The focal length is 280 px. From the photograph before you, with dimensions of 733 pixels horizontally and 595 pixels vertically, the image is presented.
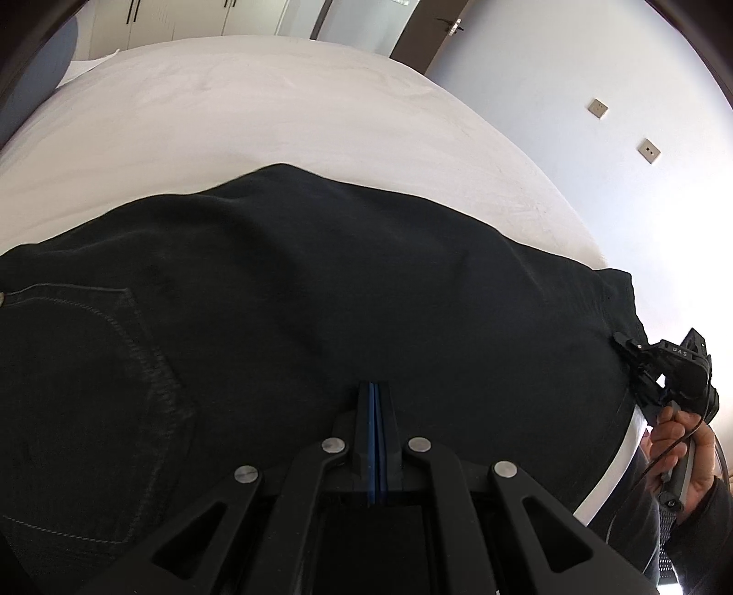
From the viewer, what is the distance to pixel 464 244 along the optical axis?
20.0 cm

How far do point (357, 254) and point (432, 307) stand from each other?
54mm

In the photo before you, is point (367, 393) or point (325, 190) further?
point (325, 190)

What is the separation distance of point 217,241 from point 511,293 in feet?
0.669

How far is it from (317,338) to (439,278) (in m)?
0.090

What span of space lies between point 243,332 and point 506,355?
0.514ft

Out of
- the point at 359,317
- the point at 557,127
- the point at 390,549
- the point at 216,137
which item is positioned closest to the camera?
the point at 390,549

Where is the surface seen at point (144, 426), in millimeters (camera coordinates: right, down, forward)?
(-93, 46, 85)

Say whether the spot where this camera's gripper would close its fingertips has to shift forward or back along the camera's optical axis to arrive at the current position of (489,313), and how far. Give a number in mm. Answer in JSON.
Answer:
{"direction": "forward", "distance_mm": 48}

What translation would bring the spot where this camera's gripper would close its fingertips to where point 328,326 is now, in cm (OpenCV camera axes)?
(-1.7, -3.0, 0.5)

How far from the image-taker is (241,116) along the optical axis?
0.243 m

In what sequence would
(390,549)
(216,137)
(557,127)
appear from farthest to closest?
(557,127)
(216,137)
(390,549)

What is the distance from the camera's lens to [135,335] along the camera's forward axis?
0.100 meters

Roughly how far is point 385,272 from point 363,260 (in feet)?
0.047

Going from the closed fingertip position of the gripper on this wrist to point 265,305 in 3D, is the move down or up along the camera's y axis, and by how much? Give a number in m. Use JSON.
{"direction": "up", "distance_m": 0.040}

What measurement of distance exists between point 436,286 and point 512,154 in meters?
0.538

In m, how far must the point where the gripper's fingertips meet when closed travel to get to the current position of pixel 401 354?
0.027

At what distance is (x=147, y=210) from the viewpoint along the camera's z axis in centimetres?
12.4

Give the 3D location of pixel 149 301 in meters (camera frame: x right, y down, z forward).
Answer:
(-0.105, -0.007, 0.109)

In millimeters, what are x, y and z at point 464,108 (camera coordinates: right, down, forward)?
(272, -567, 582)

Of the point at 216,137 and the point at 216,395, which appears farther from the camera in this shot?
the point at 216,137

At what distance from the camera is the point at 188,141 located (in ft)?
0.654

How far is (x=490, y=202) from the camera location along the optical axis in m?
0.304

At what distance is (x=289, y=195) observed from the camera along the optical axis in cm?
16.8

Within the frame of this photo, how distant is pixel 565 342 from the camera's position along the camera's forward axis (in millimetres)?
194

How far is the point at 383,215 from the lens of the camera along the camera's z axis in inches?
7.55
